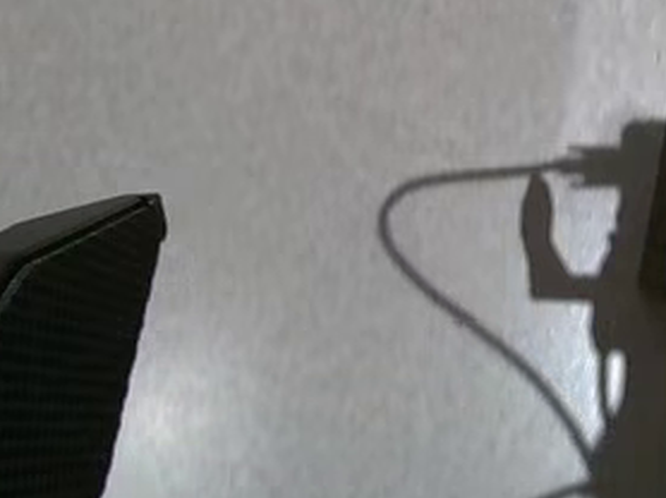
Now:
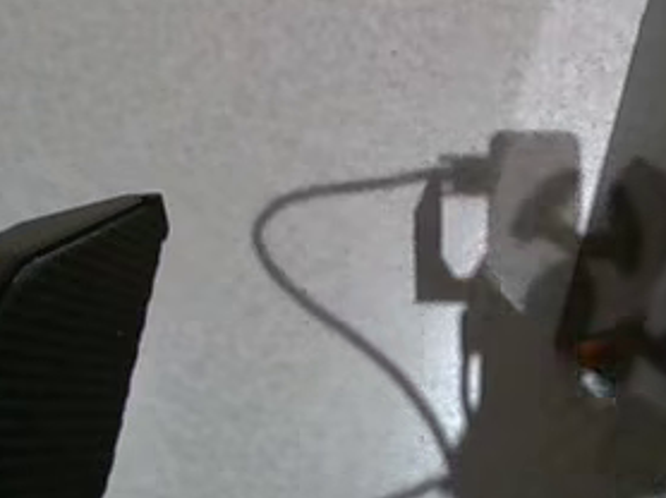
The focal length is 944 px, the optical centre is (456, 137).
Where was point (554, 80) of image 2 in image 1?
[613, 11]
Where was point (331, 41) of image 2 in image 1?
out of view
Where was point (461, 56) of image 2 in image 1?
out of view
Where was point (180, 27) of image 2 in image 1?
[233, 3]
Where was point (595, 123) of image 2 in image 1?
[660, 53]
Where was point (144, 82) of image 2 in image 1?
[204, 62]
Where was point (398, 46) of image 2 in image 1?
out of view
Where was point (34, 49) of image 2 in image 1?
[98, 41]
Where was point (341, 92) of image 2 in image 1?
[396, 49]
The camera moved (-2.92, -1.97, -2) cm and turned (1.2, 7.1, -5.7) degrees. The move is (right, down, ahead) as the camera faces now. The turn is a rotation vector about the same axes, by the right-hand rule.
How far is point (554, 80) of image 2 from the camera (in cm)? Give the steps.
In image 1: (613, 11)
Lens distortion: small
Corrected for the turn = (613, 11) rotated by (-1.2, -7.1, 5.7) degrees = (505, 43)
Shift in x = 505 - 554 = -49 px
Pixels from centre = 505 - 456 = 49 px
Depth = (focal length * move right - pixels from centre * move ahead) / shift = (944 * (-2.92) - 49 * (-2)) / (-49) = (-2756.48 - (-98)) / (-49) = -2658.48 / (-49) = 54.3 cm
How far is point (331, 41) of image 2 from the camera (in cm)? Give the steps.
In image 1: out of view, so can't triangulate
Depth by eye ≈ 56.2 cm
